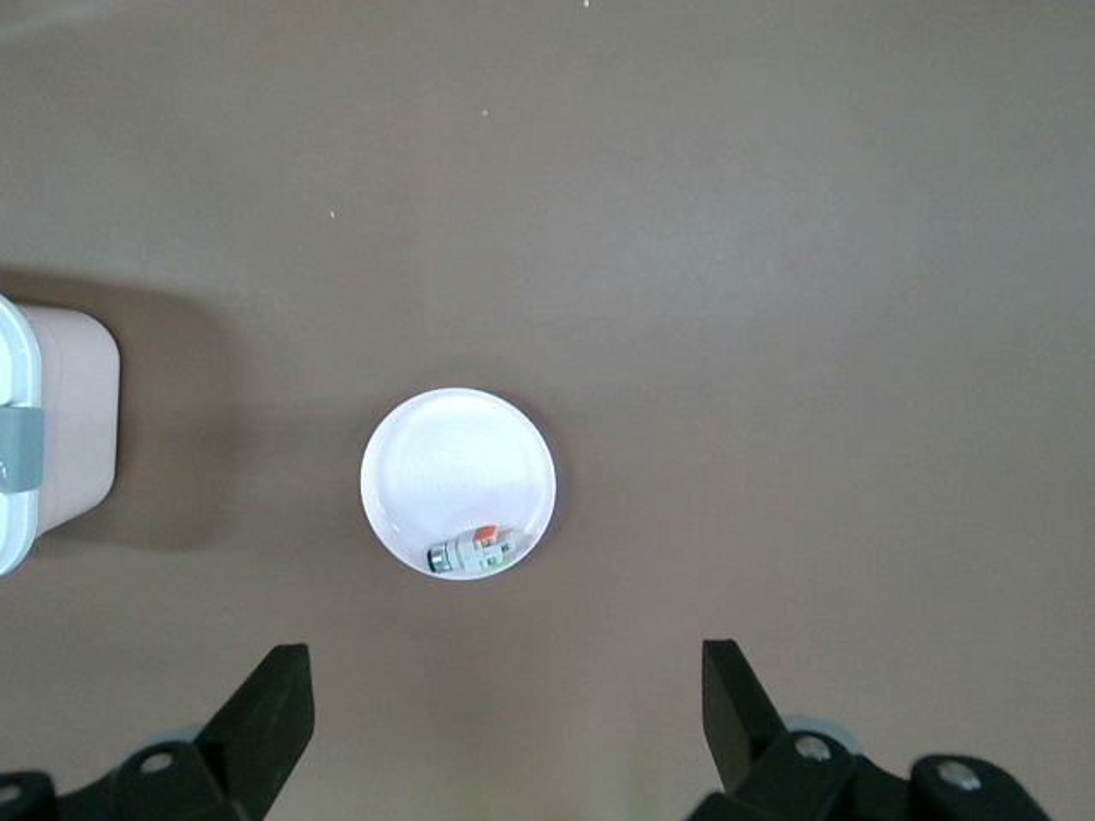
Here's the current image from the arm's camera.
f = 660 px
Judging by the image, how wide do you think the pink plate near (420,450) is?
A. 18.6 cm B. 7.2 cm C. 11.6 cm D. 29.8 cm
A
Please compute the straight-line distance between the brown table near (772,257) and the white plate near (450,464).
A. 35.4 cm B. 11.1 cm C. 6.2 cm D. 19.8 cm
A
